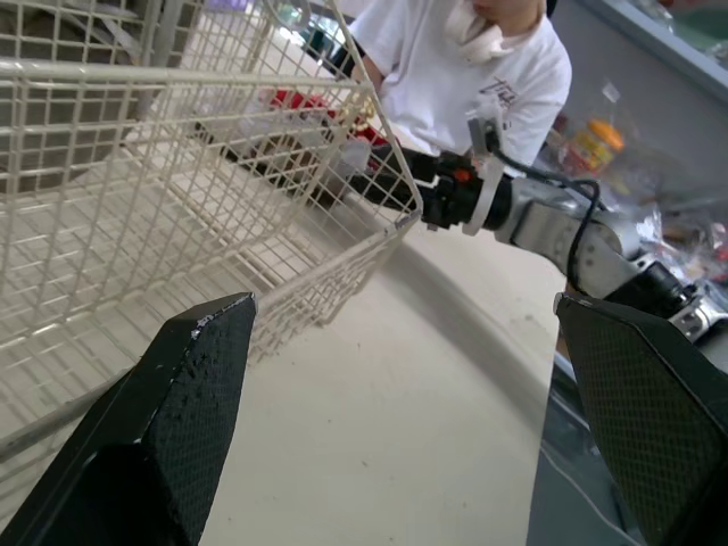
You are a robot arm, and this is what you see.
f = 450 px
### The white shirt near (477, 64): more than 2000mm from the lens or not? True or false?
False.

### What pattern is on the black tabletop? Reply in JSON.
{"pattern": null, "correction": "The tabletop is not black; it is a pale off-white with no clear pattern, just a few small specks."}

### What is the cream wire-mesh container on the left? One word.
Basket

### How much farther from the camera is the point at (342, 478) than the point at (605, 446) (millimetres)?
133mm.

### How far is the point at (635, 412) from me, looking through this camera (millimetres)?
72mm.

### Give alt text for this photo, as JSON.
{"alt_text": "Wrist camera view of a wire basket on a pale tabletop, with a robot arm and a person behind it"}

### Taking depth into account, what's the distance between the point at (635, 412) and the point at (342, 478) (millimetres)?
168mm.

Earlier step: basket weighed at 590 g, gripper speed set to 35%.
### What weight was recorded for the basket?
590 g

